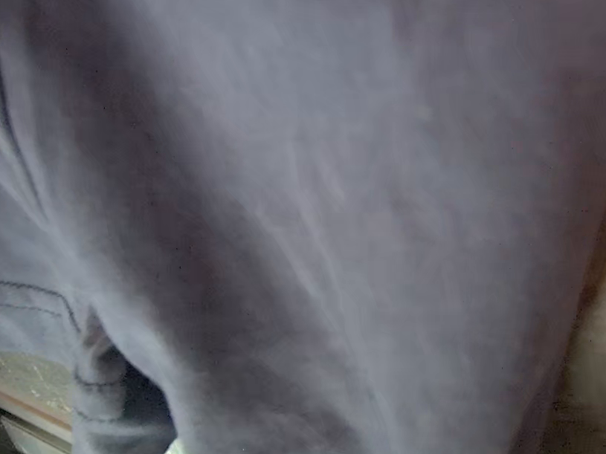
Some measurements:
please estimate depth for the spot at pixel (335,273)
about 0.08 meters
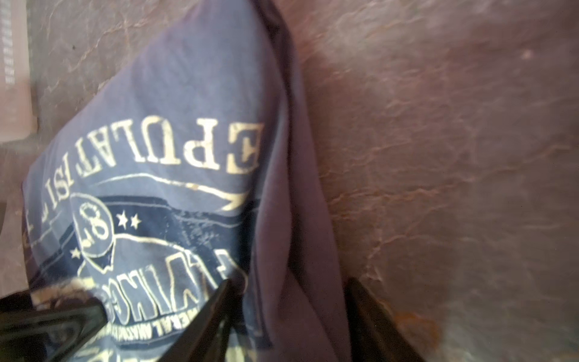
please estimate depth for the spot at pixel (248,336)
about 0.08 meters
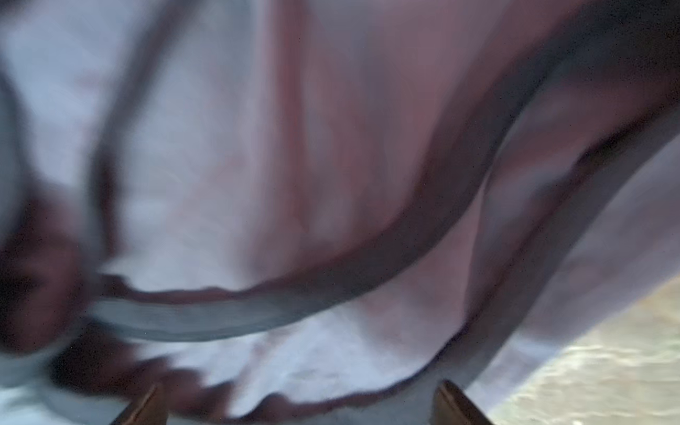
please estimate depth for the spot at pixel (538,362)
about 0.13 meters
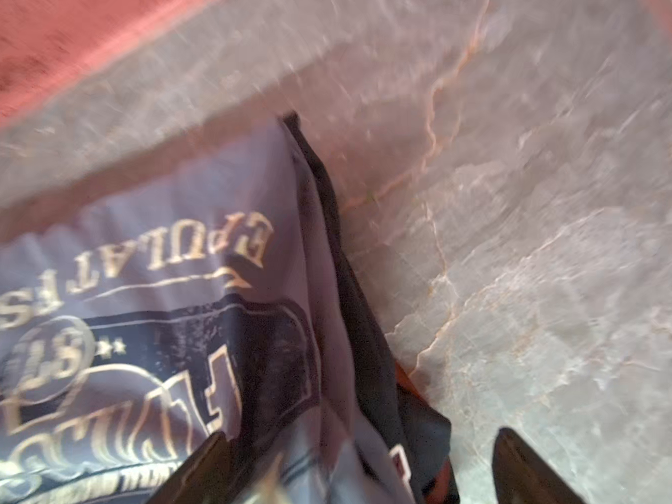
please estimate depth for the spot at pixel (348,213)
about 0.21 meters
